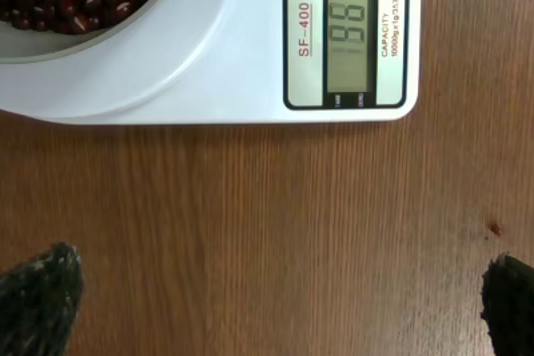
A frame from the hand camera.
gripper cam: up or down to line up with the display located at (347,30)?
Up
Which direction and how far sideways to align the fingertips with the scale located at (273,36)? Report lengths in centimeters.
Left 0.7 centimetres
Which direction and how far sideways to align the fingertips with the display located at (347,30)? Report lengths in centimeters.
Right 2.5 centimetres
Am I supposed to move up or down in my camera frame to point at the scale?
Up
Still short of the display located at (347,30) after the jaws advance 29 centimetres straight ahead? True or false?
False
